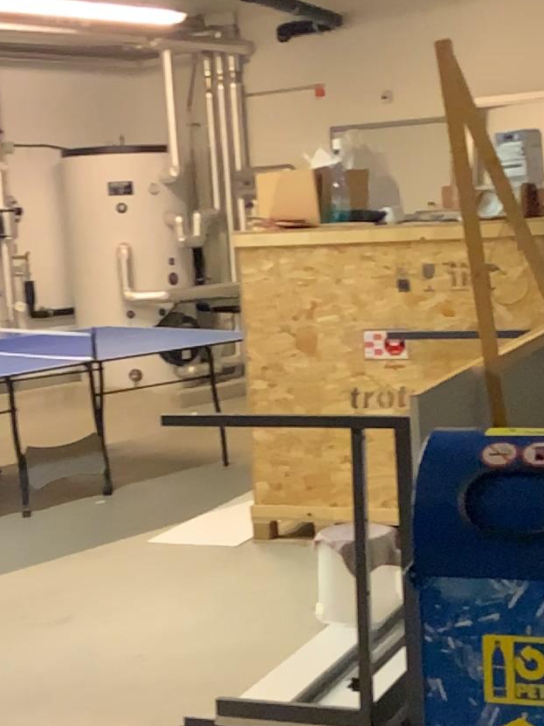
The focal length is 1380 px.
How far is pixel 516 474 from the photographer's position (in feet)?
7.93

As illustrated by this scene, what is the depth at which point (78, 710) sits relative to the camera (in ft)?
13.8

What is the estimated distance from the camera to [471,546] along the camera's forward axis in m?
2.44

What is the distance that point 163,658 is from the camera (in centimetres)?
463

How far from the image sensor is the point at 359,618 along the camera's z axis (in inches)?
168
